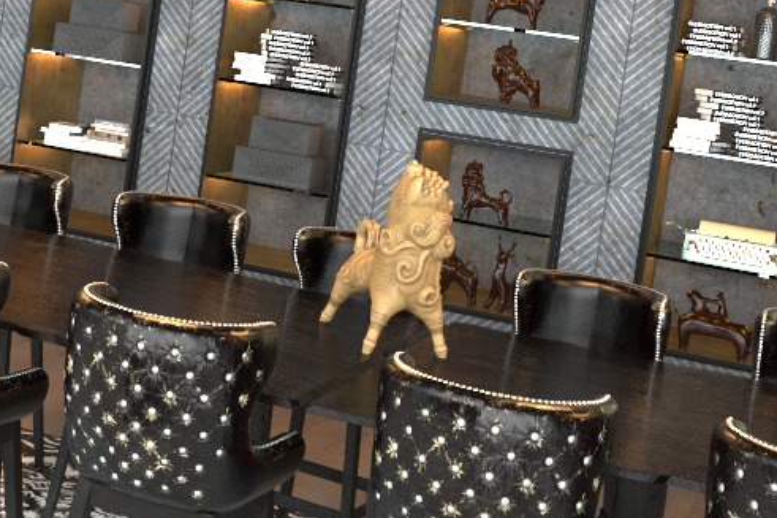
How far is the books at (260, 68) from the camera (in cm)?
722.7
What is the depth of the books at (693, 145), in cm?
650.2
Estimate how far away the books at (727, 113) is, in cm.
642.3
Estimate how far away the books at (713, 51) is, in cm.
649.9
